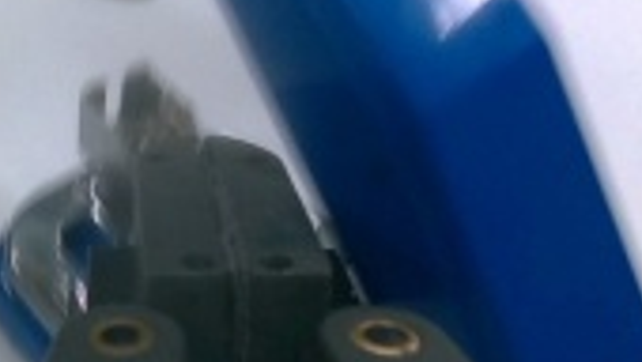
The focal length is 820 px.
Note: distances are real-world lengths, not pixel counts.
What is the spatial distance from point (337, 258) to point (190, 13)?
146mm

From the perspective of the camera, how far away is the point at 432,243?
0.098 meters

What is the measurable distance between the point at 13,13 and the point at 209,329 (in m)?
0.160

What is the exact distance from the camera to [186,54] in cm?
21.0

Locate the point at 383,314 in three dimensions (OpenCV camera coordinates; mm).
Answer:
(5, 12, 74)

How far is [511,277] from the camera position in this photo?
9.9cm

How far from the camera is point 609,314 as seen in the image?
0.092m

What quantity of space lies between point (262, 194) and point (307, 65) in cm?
1.5

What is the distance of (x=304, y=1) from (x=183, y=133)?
0.041 m

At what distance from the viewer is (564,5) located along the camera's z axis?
10.04 inches

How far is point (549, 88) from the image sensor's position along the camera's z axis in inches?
3.87

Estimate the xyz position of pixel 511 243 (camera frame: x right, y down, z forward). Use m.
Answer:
(0.020, 0.007, 0.099)

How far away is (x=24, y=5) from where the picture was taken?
0.211m

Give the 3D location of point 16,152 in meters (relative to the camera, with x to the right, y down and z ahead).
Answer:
(-0.067, -0.006, 0.174)

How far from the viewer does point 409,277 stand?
9.5 cm

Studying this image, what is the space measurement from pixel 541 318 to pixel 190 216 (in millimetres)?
41

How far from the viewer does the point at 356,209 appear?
0.088 m

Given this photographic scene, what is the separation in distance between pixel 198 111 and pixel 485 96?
112 mm
